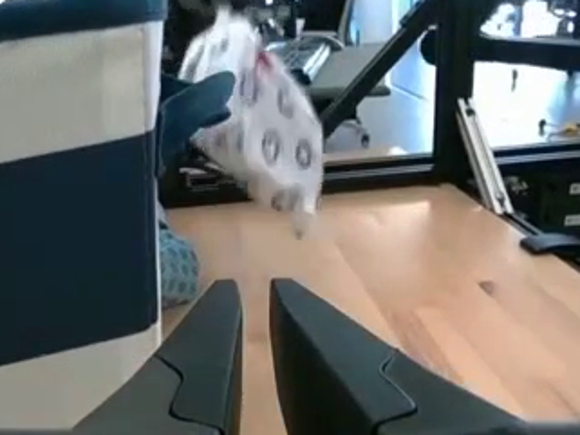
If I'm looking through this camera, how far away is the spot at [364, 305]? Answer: 50.7 centimeters
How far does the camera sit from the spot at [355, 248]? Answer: 60.5 centimeters
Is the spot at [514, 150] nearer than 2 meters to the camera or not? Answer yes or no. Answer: yes
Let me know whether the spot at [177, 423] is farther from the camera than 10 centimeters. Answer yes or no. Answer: no
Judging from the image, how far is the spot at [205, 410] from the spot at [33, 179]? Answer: 10.4 centimeters
